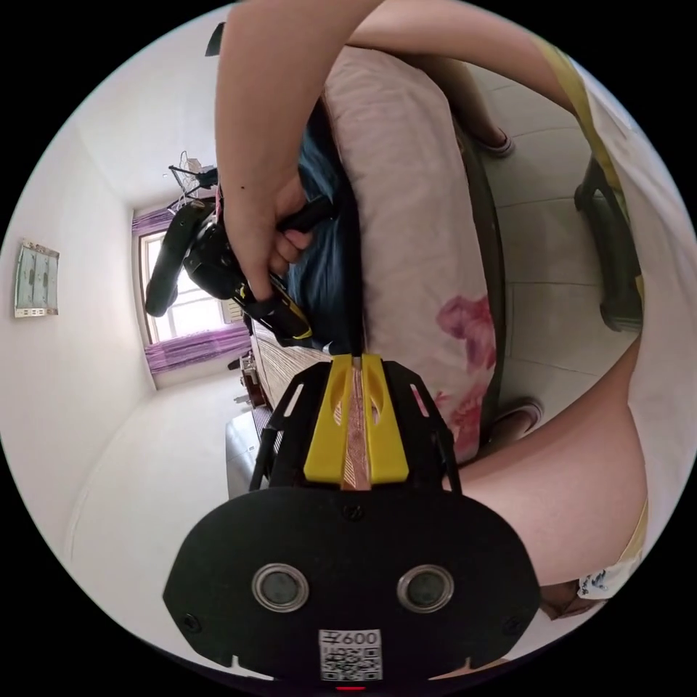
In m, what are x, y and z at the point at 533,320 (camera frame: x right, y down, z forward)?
(0.637, -0.123, 0.545)

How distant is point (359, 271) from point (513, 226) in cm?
71.3

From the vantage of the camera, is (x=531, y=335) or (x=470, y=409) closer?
(x=470, y=409)

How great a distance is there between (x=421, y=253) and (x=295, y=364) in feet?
1.403

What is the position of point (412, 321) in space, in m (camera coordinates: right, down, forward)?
(0.069, -0.038, 0.226)

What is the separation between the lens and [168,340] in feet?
10.709

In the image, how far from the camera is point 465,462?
0.306 metres

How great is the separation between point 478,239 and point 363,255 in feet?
0.580

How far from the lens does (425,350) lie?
23.5 cm

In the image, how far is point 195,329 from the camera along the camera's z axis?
144.78 inches

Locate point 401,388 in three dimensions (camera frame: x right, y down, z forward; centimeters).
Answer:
(2.4, 1.6, 9.7)

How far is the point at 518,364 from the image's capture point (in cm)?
63.1

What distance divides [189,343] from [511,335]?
16.169 feet

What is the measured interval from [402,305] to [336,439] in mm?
182

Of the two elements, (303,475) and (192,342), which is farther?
(192,342)

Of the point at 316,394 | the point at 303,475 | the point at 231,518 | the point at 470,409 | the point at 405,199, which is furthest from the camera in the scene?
the point at 470,409

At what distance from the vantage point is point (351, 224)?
0.194 meters

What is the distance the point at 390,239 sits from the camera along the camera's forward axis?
20.0 cm

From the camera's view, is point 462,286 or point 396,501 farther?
point 462,286

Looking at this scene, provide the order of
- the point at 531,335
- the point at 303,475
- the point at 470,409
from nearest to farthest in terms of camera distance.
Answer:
1. the point at 303,475
2. the point at 470,409
3. the point at 531,335

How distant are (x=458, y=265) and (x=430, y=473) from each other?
0.770 ft

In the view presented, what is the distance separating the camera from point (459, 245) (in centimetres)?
20.8

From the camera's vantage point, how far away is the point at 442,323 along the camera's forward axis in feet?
0.746
